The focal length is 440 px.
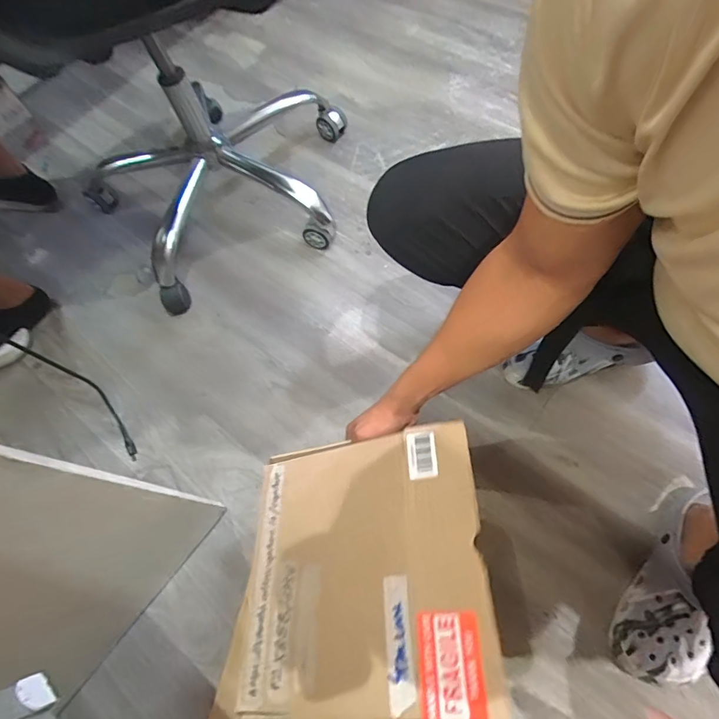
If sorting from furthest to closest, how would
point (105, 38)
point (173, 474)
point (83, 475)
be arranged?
point (173, 474), point (105, 38), point (83, 475)

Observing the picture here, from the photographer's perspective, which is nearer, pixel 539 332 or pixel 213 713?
pixel 539 332

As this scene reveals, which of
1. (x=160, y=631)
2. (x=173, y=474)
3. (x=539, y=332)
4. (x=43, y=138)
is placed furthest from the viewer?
(x=43, y=138)

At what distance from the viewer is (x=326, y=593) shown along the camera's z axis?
43.6 centimetres

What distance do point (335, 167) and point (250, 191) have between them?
198 mm

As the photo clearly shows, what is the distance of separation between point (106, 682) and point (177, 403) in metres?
0.417

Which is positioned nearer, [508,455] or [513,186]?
[513,186]

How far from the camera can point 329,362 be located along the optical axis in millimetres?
801

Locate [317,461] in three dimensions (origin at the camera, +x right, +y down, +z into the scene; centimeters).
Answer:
(-5.0, 12.2, 52.3)

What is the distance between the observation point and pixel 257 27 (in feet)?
3.716

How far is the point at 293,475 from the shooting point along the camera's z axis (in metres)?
0.529

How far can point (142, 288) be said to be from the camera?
886 millimetres

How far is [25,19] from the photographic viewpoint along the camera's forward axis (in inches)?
19.00

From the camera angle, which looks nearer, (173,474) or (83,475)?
(83,475)

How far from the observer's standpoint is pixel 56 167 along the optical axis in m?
0.978

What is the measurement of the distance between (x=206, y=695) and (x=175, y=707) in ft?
0.138

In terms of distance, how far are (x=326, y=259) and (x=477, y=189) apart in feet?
1.499

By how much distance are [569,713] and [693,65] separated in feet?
2.308

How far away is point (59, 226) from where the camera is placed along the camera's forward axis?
3.014 ft

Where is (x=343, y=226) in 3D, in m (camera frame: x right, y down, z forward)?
(-0.033, -0.280, 0.919)

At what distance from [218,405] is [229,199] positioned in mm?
481

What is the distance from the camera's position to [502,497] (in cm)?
67.8

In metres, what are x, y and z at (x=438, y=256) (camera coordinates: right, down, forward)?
(0.096, -0.125, 0.526)
